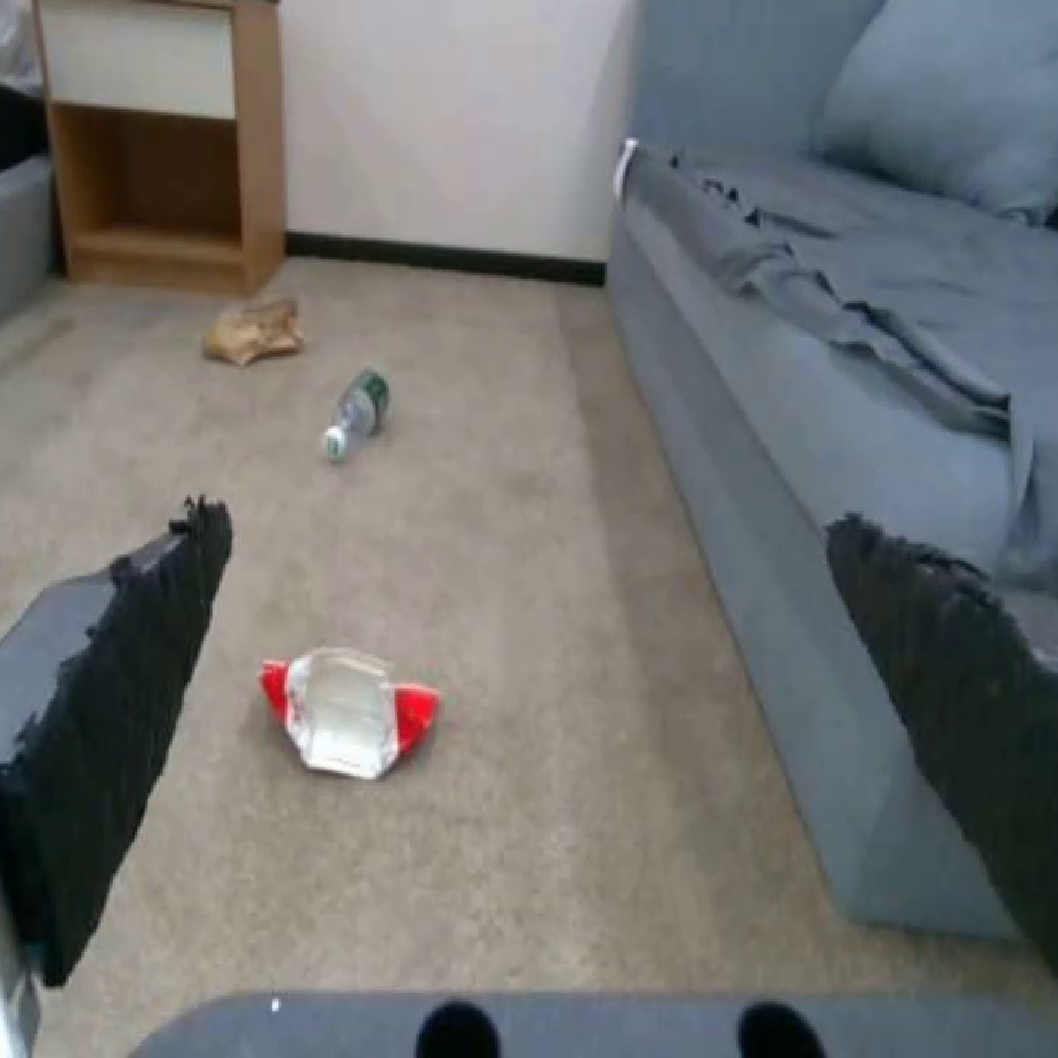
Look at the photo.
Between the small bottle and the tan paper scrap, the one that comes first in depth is the small bottle.
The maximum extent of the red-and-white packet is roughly 14.5 cm.
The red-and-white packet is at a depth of 61.3 cm.
